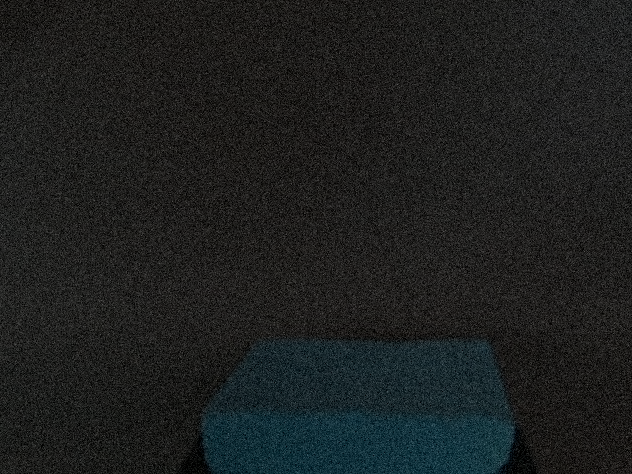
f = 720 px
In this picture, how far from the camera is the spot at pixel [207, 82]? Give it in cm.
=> 21.8
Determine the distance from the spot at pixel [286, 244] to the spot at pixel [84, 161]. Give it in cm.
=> 6.8
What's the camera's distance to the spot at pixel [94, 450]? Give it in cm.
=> 23.3
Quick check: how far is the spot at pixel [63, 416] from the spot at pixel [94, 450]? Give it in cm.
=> 1.5
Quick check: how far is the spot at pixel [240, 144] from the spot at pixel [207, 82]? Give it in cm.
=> 2.1
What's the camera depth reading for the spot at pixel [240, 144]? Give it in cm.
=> 21.8
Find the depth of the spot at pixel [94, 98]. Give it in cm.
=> 22.5
